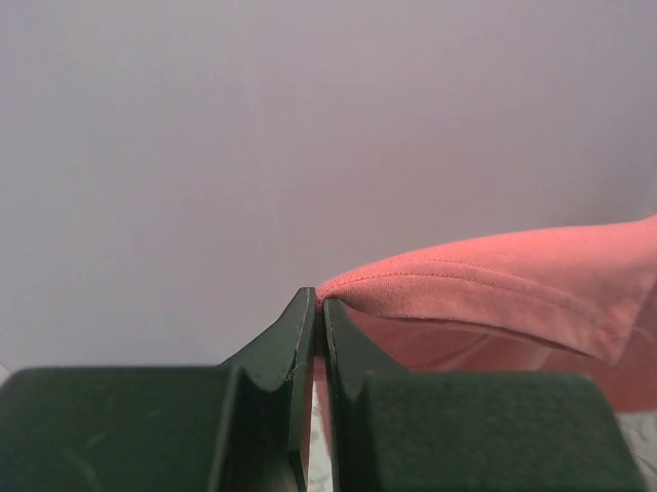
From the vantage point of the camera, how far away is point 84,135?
0.408 metres

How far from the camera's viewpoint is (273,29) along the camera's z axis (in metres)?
0.423

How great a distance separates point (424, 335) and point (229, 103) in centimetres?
36.4

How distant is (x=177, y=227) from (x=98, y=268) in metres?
0.106

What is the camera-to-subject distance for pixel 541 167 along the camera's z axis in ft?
2.274

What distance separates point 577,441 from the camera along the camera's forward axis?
0.030 metres

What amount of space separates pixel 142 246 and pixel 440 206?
1.469 feet

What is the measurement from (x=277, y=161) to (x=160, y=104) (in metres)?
0.147

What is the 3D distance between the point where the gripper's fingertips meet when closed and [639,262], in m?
0.147

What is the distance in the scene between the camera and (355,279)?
0.140 meters

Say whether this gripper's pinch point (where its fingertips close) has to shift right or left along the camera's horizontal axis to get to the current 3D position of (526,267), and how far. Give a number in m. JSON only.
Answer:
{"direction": "right", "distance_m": 0.086}

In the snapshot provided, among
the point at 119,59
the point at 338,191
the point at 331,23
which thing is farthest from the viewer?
the point at 338,191

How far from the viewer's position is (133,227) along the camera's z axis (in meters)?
0.474

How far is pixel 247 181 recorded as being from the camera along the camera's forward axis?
50.0cm

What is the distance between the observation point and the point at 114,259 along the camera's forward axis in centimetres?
48.5

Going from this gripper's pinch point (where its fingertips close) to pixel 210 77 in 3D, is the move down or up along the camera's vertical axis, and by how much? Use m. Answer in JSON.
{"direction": "up", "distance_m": 0.201}

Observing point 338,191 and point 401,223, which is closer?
point 338,191

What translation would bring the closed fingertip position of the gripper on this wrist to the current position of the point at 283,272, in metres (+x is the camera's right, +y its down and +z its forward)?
(-0.053, 0.015, 0.452)

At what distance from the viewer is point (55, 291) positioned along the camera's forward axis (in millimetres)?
477

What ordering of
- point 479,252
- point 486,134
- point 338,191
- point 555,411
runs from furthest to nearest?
point 486,134 > point 338,191 > point 479,252 > point 555,411

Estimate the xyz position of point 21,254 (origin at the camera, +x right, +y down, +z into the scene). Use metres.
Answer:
(-0.330, 0.005, 0.439)

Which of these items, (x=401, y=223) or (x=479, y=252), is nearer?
(x=479, y=252)

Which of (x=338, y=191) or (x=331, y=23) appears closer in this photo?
(x=331, y=23)

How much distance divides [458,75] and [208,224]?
15.04 inches

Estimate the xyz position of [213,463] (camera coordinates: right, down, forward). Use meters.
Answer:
(-0.008, 0.015, 0.029)

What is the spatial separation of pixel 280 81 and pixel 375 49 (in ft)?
0.394

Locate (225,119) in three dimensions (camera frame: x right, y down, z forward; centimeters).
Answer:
(-10.7, -14.7, 45.2)
